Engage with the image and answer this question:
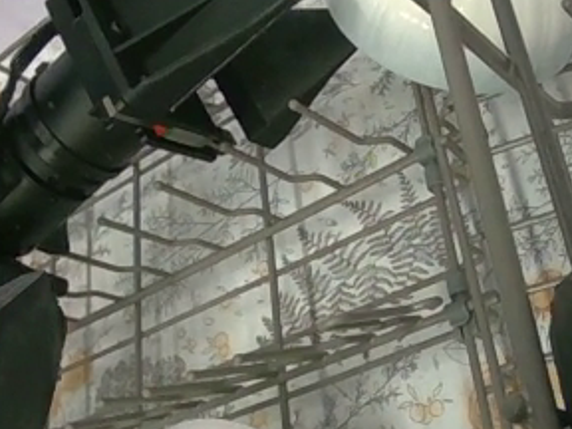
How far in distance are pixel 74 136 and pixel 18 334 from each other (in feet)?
0.821

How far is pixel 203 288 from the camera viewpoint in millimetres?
555

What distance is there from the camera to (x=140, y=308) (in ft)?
1.935

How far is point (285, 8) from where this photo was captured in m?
0.325

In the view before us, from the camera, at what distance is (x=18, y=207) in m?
0.394

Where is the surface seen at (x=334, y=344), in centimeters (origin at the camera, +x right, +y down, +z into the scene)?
(2.7, 7.0, 46.8)

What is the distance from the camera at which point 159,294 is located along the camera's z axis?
0.581 meters

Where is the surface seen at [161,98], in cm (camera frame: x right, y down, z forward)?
(-4.9, -4.6, 34.1)

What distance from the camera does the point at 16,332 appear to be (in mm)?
129

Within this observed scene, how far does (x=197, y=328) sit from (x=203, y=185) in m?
0.100

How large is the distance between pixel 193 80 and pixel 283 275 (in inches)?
7.83

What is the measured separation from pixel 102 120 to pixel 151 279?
0.242m

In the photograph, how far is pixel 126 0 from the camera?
349mm

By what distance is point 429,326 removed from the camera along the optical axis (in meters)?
0.426

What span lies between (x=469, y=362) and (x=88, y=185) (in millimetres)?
195

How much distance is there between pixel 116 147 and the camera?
0.374m

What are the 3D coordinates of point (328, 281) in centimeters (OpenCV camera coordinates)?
(2.4, 3.7, 48.8)
